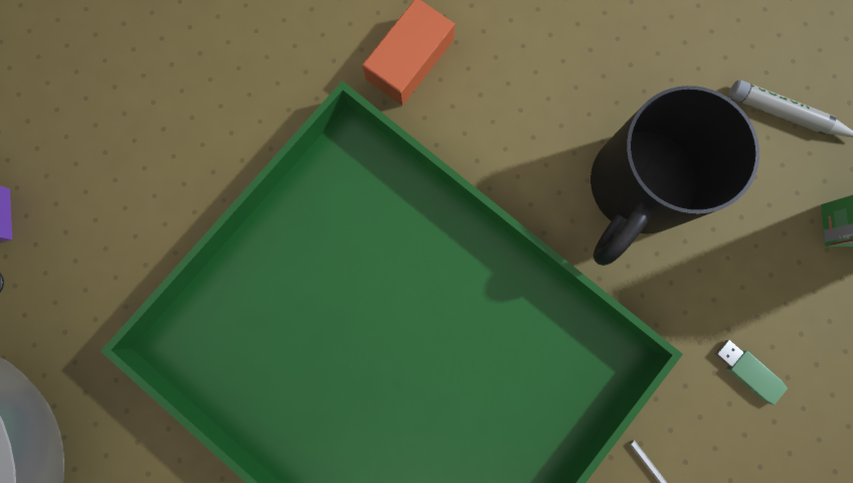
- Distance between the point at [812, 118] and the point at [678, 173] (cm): 9
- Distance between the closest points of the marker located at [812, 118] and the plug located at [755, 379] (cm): 15
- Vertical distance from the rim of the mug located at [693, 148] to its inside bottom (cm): 7
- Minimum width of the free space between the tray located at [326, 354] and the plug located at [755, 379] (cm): 3
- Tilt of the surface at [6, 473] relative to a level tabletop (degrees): 0
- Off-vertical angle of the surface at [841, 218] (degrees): 0
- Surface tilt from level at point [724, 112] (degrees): 90
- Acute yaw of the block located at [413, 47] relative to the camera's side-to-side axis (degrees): 53
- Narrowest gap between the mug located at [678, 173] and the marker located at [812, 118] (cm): 5
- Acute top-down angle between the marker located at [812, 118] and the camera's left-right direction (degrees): 23
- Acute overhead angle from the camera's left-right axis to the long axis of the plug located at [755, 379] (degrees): 43
